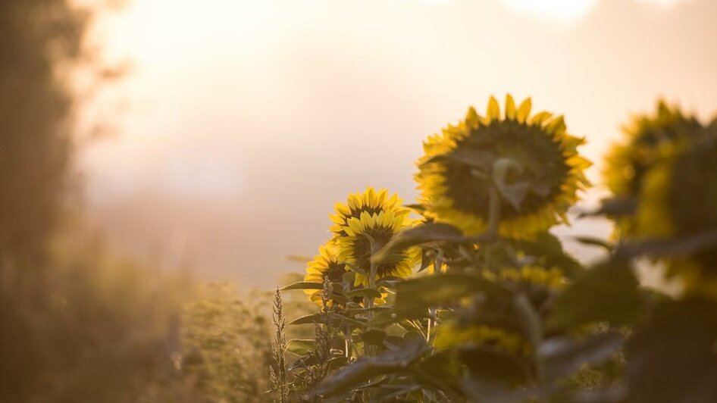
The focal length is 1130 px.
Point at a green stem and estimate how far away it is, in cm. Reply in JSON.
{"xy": [493, 211], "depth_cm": 155.0}
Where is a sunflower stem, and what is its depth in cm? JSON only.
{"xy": [370, 298], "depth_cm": 224.3}
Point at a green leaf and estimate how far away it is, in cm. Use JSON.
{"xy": [373, 367], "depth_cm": 161.5}
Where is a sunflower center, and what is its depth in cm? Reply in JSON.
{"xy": [521, 152], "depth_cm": 164.2}
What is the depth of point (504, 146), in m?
1.64
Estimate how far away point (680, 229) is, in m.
1.23
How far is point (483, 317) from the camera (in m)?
1.38
